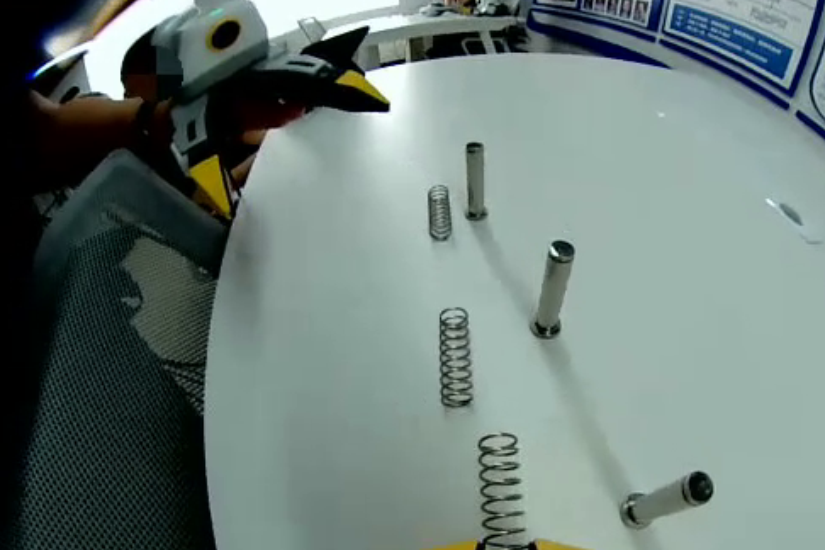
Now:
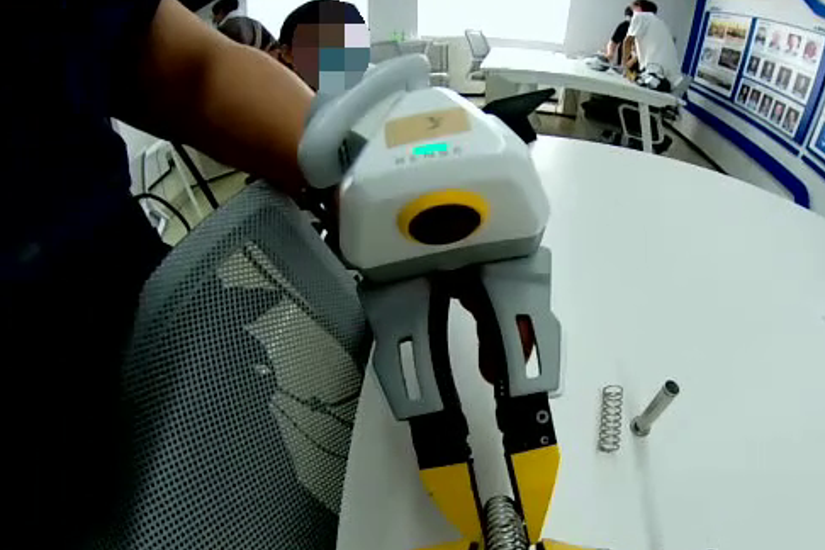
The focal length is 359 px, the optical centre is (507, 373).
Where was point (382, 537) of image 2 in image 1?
[239, 393]
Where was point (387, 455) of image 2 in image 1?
[239, 322]
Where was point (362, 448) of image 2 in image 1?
[219, 328]
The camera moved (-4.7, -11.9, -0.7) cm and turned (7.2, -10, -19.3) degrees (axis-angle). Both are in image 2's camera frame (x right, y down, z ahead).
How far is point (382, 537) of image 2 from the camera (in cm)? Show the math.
Match in image 1: (239, 393)
Lens distortion: too large to triangulate
Depth ≈ 20.3 cm
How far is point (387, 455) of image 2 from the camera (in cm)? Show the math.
Match in image 1: (239, 322)
Lens distortion: too large to triangulate
Depth ≈ 23.6 cm
